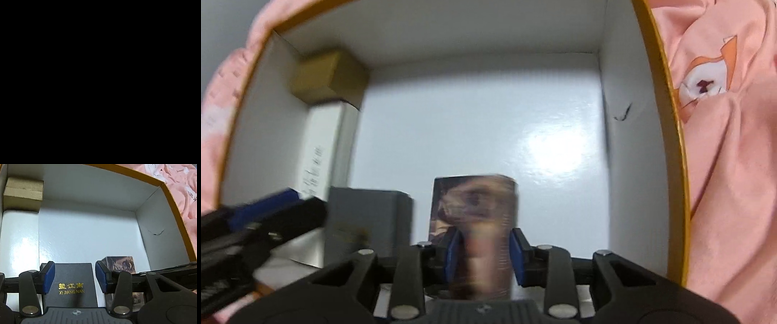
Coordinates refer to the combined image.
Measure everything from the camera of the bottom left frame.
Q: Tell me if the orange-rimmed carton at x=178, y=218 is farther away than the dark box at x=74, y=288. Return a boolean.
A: True
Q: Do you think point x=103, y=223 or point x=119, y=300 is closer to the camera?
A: point x=119, y=300
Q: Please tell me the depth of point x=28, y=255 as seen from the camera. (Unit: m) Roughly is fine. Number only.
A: 0.19
